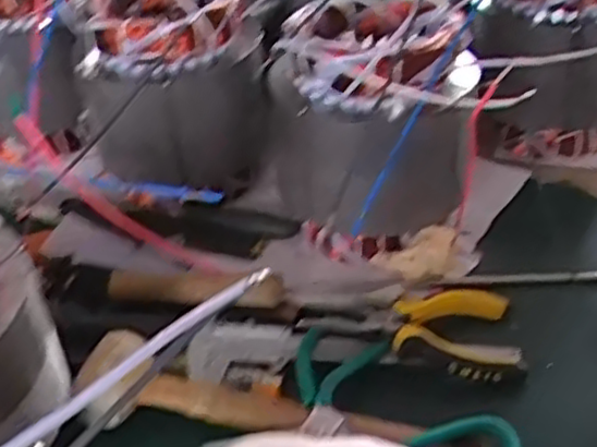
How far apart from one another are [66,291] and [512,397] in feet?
1.10

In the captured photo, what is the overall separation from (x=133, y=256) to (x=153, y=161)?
8.4cm

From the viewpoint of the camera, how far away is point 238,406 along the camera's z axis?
0.49 metres

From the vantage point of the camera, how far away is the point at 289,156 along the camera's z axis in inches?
23.95

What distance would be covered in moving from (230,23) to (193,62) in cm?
4.5

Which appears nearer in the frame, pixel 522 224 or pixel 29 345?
pixel 29 345

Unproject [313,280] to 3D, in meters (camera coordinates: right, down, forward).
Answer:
(0.012, 0.047, 0.636)

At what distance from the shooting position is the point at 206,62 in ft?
2.07

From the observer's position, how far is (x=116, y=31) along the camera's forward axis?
1.965 feet

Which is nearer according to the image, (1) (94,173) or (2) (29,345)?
(2) (29,345)

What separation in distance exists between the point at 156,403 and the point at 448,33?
324mm

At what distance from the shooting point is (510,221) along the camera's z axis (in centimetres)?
63.6

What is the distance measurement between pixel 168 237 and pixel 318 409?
0.23 meters

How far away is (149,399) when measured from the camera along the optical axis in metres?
0.51

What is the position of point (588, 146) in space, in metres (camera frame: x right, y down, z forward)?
(0.277, -0.073, 0.726)

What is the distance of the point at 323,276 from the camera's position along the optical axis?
0.63 metres

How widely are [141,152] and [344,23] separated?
0.667 feet

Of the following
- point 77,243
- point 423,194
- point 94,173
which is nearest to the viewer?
point 423,194

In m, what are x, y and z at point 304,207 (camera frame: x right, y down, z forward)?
(0.005, -0.013, 0.622)

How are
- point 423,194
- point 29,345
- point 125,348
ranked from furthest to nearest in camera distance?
point 423,194
point 125,348
point 29,345

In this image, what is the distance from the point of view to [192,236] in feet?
2.12

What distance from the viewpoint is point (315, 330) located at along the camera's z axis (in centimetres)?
52.4

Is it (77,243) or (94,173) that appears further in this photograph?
(94,173)
